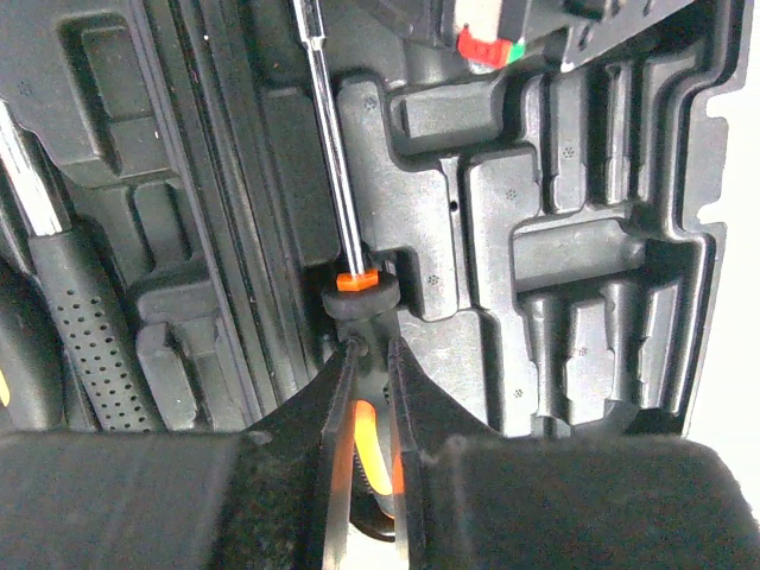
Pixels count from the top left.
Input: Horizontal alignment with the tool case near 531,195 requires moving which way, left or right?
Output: I'm going with right.
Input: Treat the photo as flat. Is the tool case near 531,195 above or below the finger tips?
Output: The tool case near 531,195 appears above the finger tips in the photo.
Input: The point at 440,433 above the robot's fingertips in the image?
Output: No.
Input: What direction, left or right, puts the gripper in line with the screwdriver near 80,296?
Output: For the screwdriver near 80,296, it's left.
